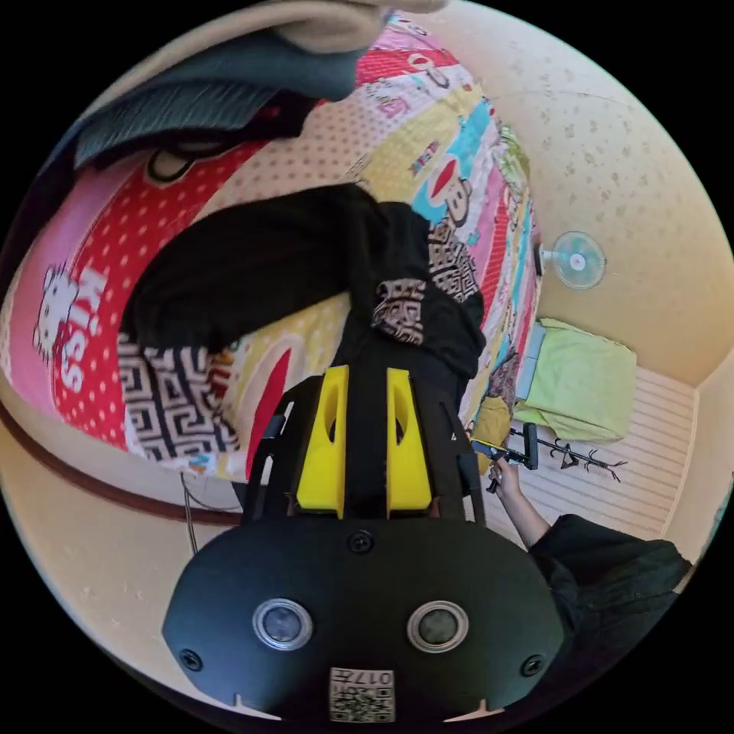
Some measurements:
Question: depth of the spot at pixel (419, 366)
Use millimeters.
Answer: 377 millimetres

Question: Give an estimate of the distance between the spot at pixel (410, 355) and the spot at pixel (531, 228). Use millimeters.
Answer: 1318 millimetres

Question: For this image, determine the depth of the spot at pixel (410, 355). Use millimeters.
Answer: 356 millimetres

